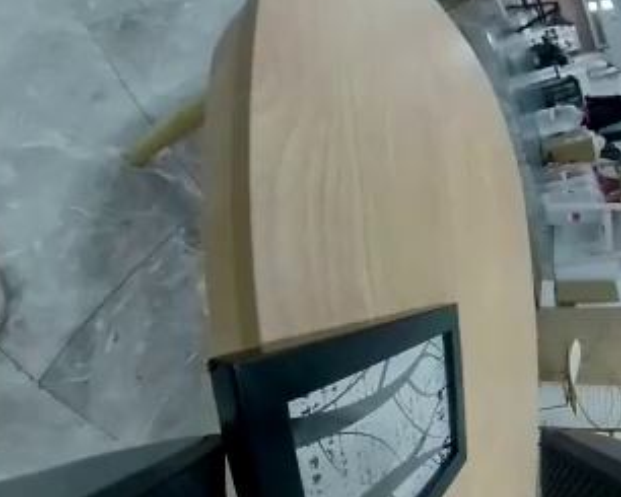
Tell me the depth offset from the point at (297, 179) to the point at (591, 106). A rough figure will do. Approx. 338 centimetres
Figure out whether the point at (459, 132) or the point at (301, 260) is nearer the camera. The point at (301, 260)
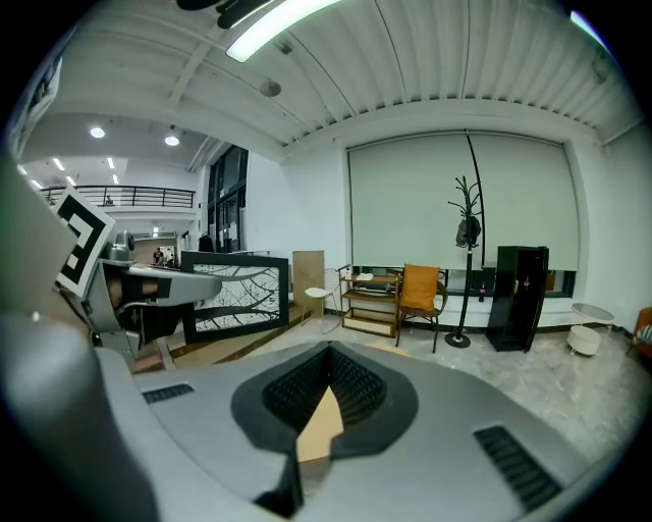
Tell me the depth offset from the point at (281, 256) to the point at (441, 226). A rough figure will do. Approx. -113 centimetres
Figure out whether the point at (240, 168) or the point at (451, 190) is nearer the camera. The point at (451, 190)
